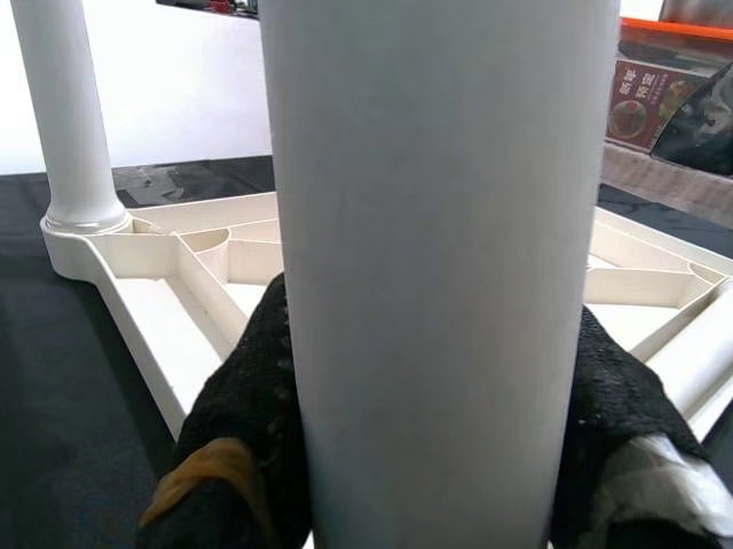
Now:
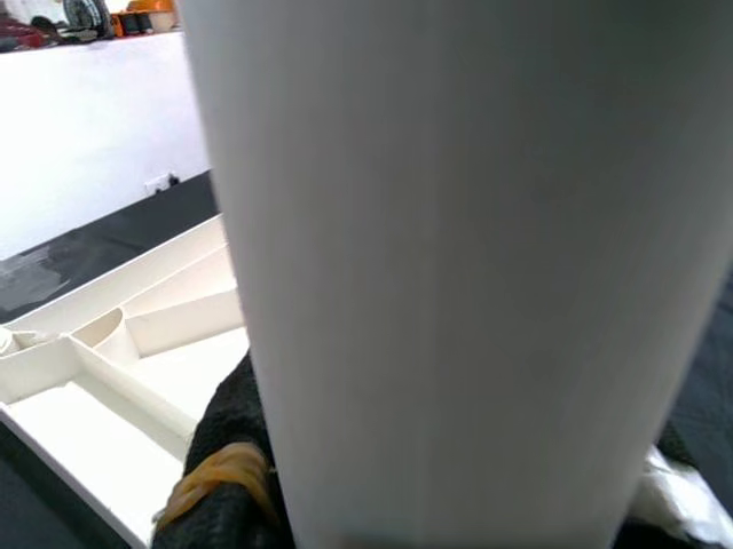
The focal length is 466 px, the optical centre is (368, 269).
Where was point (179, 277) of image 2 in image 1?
hidden
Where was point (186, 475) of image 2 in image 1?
on the gripper
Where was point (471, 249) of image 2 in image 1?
out of view
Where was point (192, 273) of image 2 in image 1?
hidden
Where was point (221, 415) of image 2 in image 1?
on the gripper
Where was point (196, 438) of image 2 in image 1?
on the gripper
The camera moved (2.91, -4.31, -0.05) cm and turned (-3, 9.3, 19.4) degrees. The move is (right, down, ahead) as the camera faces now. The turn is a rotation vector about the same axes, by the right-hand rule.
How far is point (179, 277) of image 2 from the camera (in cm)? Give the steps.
Same point in image 1: hidden, so can't triangulate
Depth ~ 32.2 cm
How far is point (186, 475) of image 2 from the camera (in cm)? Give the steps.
Same point in image 1: it moves with the camera, so can't triangulate
Depth ~ 6.4 cm
